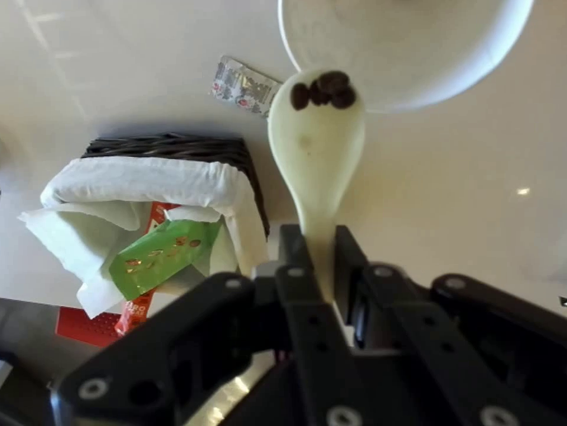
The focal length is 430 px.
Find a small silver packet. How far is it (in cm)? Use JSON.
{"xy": [243, 87], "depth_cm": 33.3}
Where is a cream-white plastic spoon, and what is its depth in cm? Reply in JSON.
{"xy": [318, 144], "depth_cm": 15.6}
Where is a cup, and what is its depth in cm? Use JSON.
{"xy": [403, 65], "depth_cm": 19.6}
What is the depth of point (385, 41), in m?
0.208
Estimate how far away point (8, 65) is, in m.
0.382
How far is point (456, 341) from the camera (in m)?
0.091
